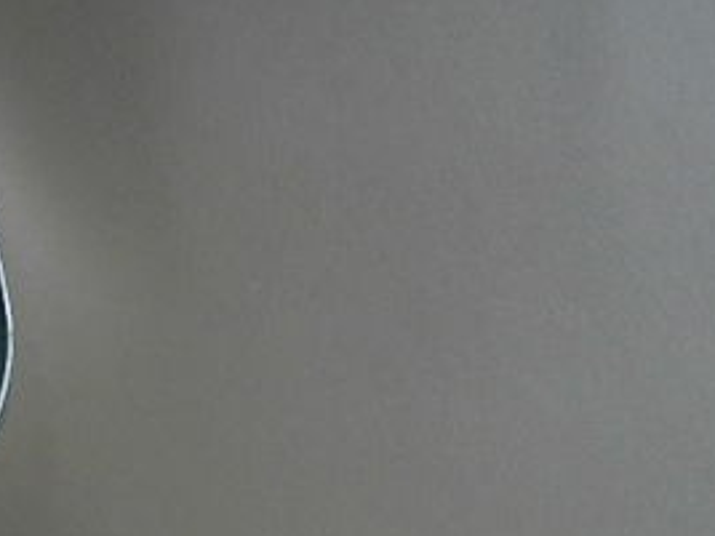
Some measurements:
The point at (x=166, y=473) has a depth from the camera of 330 millimetres.
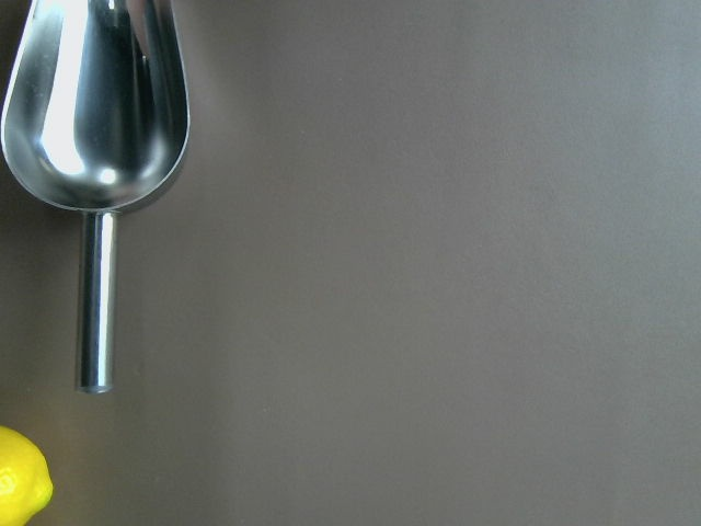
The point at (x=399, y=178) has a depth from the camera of 320 millimetres.
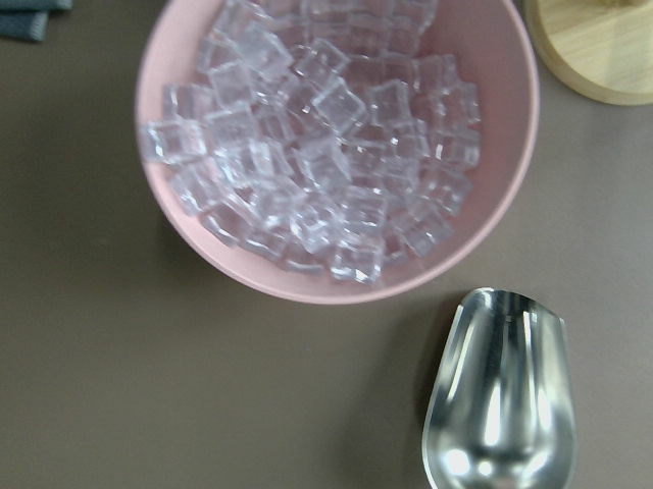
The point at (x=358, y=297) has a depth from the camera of 253 millimetres.
